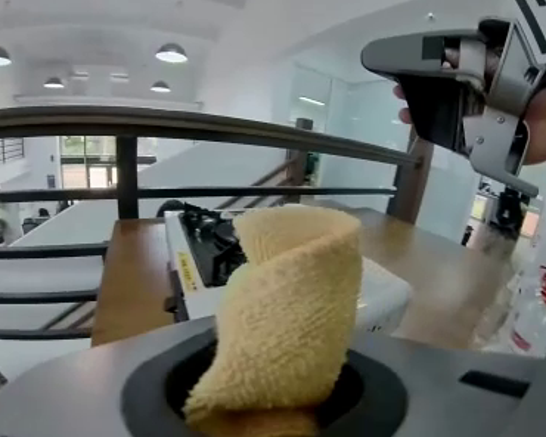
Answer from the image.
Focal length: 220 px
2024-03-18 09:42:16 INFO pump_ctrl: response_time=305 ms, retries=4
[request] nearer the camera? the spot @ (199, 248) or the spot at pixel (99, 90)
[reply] the spot @ (199, 248)
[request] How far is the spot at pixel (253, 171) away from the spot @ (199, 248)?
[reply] approx. 2.18 metres
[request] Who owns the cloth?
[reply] I can't tell who owns the cloth from the photo.
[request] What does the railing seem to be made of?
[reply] Dark metal and wood
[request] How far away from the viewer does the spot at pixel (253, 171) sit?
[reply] approx. 2.38 metres
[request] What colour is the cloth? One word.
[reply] Yellow
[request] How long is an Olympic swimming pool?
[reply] An Olympic swimming pool is 50 metres long.
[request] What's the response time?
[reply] 305 ms
